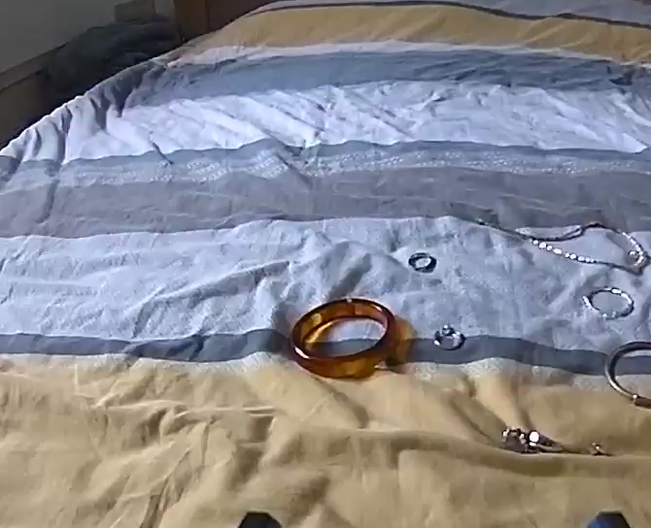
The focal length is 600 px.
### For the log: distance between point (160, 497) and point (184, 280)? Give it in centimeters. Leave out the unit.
23.4

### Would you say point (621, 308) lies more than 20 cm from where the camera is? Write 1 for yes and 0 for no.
1

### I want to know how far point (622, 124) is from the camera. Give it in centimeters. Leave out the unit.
82.0

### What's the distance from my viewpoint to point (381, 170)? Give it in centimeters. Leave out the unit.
68.7

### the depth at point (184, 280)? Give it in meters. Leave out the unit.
0.515

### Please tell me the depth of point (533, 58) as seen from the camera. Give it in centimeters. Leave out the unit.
123.8

